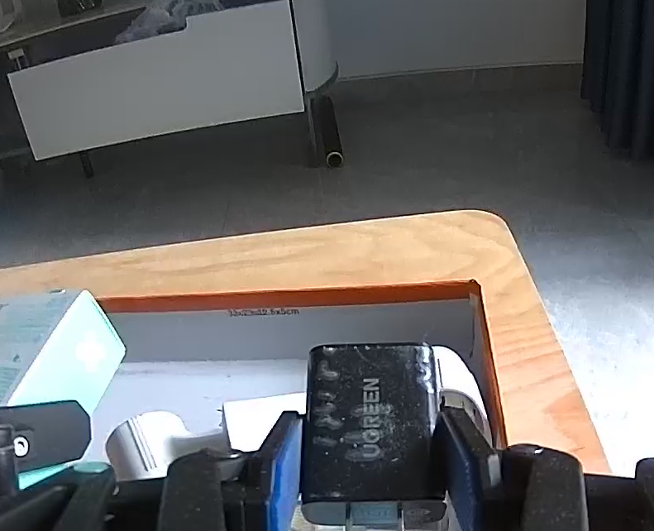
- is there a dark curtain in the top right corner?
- yes, a dark curtain hangs in the top right corner.
- what is distance of the box at (284, 298) to the camera
No need to be exact.
- about 0.31 m
- Kindly provide the distance between the spot at pixel (75, 123) and the black charger plug at (372, 426). No need to be exact.
- about 1.15 m
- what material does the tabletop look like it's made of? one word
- wood
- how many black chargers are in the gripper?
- there's one black charger in the gripper.
